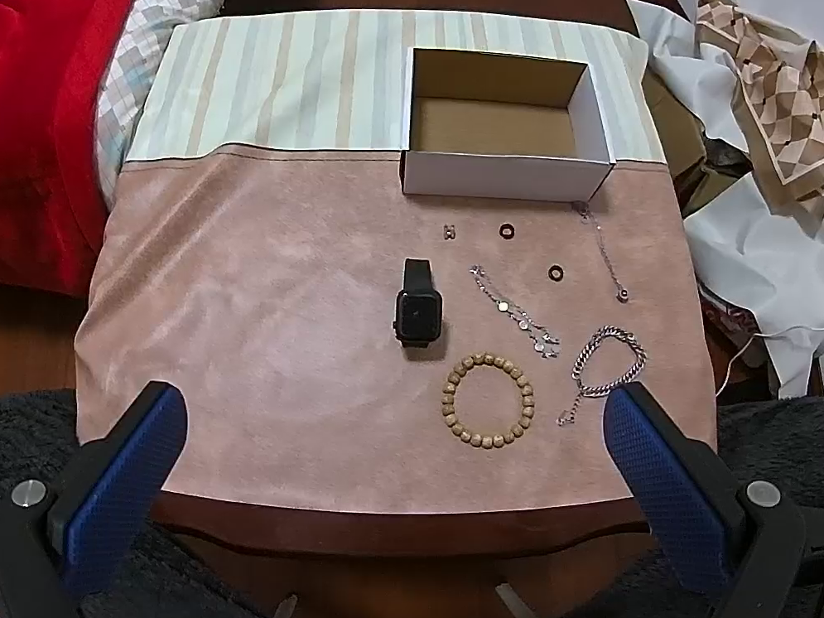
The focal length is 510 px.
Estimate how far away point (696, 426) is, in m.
0.37
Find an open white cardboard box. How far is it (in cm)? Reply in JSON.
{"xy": [505, 174], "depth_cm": 42.6}
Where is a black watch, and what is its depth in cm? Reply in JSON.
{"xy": [418, 311], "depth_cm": 37.3}
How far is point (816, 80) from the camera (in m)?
0.69
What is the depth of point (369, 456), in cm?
36.9
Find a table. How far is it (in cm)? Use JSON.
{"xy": [389, 528], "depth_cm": 34.5}
